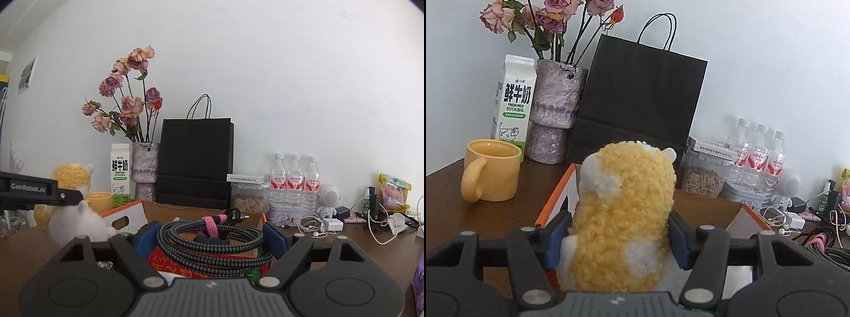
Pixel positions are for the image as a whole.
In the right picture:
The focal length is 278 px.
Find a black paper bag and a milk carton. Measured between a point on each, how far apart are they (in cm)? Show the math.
Black paper bag: pixel (639, 97), depth ~ 61.0 cm
Milk carton: pixel (512, 108), depth ~ 56.3 cm
Offset in the image plane ~ 27.4 cm
Depth offset = 61.0 - 56.3 = 4.7 cm
Distance = sqrt(offset in the image plane**2 + depth offset**2) = sqrt(27.4**2 + 4.7**2) = 27.8 cm
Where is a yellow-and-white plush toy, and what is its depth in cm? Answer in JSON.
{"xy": [620, 215], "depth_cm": 12.5}
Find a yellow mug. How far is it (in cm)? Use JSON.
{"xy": [492, 175], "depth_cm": 38.9}
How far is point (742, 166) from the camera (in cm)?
68.8
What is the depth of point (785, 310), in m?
0.047
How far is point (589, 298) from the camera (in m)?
0.059
